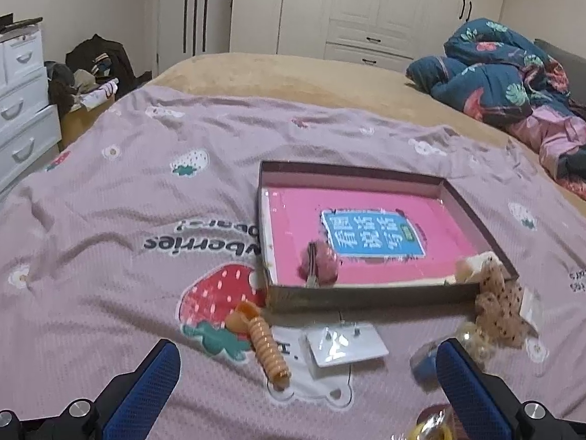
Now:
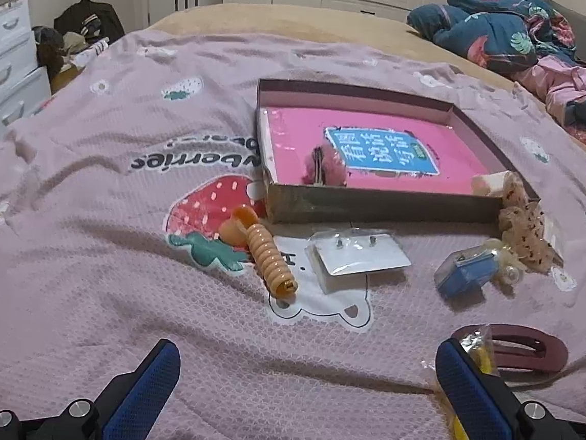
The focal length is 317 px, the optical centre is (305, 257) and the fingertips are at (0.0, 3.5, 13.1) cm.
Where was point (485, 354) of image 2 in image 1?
[447, 430]
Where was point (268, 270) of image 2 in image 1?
[267, 361]
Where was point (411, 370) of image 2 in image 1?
out of view
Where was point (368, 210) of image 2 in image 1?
[355, 302]
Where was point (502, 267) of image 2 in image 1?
[474, 349]
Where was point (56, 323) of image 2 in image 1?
[84, 394]
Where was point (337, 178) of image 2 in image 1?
[329, 273]
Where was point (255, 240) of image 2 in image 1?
[257, 333]
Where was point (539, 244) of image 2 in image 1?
[513, 323]
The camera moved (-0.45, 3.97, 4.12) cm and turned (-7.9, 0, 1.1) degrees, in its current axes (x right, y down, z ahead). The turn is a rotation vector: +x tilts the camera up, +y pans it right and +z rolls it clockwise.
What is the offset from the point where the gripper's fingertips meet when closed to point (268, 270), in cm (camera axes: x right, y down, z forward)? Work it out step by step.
Match in image 1: (267, 361)
Lens distortion: too large to triangulate
Depth ≈ 20.2 cm
Right of the camera = (x - centre x) × depth / focal length = (268 - 305) × 20.2 / 317 = -2.4 cm
Down from the camera = (y - centre y) × depth / focal length = (270 - 257) × 20.2 / 317 = 0.8 cm
Offset = (right, down, depth) - fingertips = (-2.4, 0.8, 20.2) - (0.0, 3.5, 13.1) = (-2.4, -2.7, 7.1) cm
Would closing now pinch that exact spot? no
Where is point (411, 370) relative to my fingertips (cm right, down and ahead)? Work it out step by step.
Match in image 1: out of view, so can't triangulate
Depth ≈ 18.2 cm
Right of the camera ≈ 6.6 cm
Down from the camera ≈ 7.1 cm
Offset = (right, down, depth) - fingertips = (6.6, 7.1, 18.2) - (0.0, 3.5, 13.1) = (6.6, 3.6, 5.1) cm
Would closing now pinch that exact spot? no
